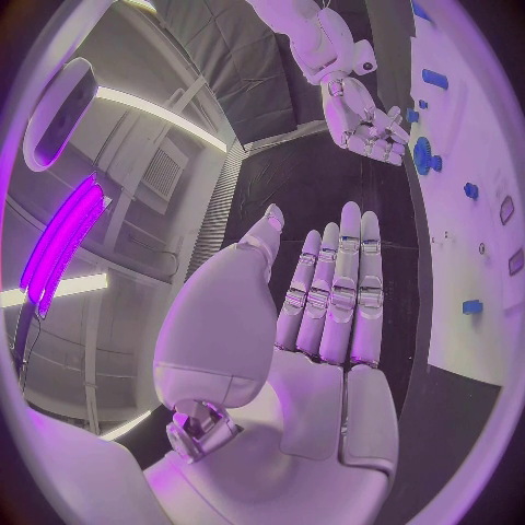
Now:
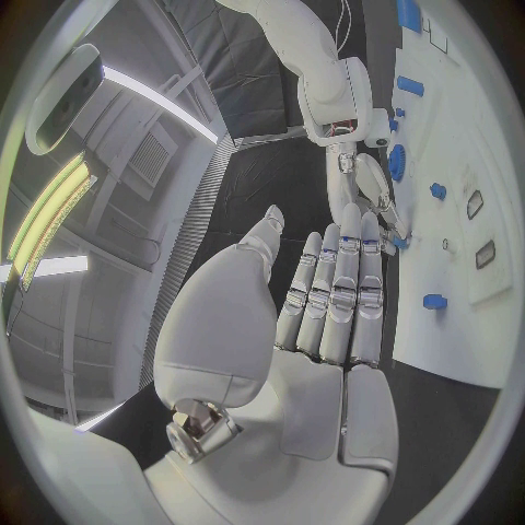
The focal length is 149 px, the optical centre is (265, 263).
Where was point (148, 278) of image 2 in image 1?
[168, 289]
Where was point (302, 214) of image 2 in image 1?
[320, 214]
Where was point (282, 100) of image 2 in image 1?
[289, 99]
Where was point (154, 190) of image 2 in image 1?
[169, 204]
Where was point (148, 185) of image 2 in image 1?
[162, 199]
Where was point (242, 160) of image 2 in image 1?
[253, 165]
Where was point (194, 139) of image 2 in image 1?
[203, 150]
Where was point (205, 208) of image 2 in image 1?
[220, 216]
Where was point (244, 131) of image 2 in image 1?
[253, 136]
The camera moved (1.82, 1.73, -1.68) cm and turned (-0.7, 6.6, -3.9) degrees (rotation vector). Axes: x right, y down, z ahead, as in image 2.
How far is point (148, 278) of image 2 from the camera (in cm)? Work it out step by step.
Match in image 1: (168, 289)
Lens distortion: too large to triangulate
Estimated depth ≈ 156.1 cm
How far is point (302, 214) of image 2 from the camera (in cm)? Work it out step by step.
Match in image 1: (320, 214)
Lens distortion: too large to triangulate
Estimated depth ≈ 84.1 cm
